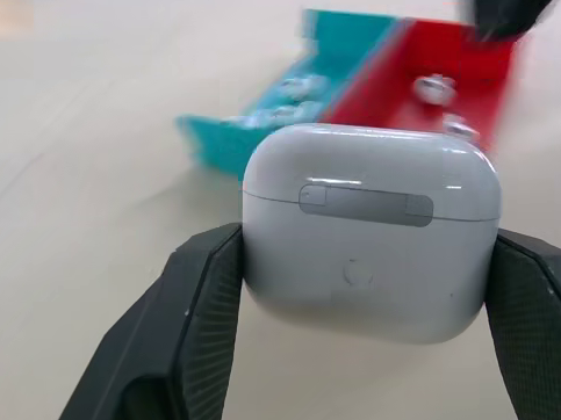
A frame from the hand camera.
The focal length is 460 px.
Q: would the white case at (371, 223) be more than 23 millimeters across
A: Yes
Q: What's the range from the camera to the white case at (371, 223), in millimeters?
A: 89
